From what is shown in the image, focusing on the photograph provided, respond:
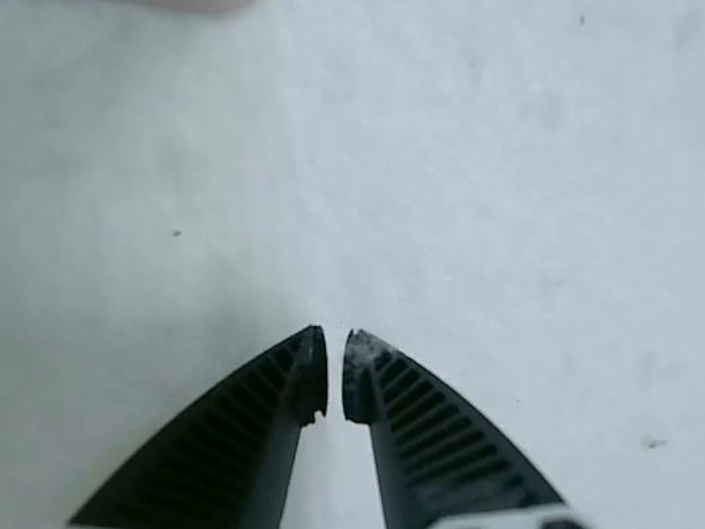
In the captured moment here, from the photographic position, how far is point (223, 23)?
0.533ft

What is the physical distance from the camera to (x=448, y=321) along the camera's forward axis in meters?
0.174

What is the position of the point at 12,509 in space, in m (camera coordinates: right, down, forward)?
(-0.080, 0.058, 0.142)

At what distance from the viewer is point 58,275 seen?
14.8 centimetres

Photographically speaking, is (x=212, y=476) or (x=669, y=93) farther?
(x=669, y=93)

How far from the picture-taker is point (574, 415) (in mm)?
185

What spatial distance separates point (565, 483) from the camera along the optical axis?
0.600ft

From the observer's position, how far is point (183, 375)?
15.5cm

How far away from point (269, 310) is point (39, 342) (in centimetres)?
5.5

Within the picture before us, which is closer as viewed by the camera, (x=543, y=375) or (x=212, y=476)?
(x=212, y=476)

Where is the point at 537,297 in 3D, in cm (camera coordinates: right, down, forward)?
(5.6, 1.0, 18.0)

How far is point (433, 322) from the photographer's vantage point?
173 millimetres

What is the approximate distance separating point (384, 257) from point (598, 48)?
0.324 ft

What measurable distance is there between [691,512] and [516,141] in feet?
0.445

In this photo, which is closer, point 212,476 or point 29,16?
point 212,476

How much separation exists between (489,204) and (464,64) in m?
0.042

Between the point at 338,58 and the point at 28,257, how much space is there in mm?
95

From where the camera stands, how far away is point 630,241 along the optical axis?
189mm

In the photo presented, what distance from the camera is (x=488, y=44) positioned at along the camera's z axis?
181 mm

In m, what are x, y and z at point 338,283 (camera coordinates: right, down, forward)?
(-0.004, 0.005, 0.167)

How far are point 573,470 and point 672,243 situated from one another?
0.081m
